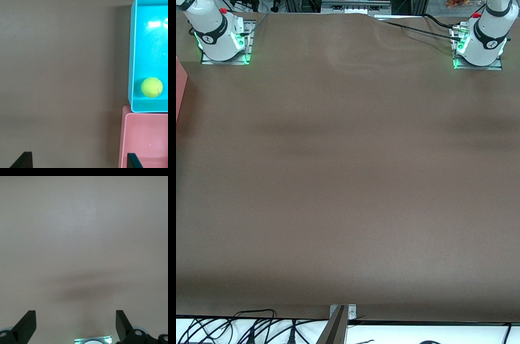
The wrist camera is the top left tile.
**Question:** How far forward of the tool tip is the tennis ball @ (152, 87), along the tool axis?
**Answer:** 30.9 centimetres in the pointing direction.

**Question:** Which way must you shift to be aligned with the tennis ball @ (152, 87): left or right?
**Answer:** right

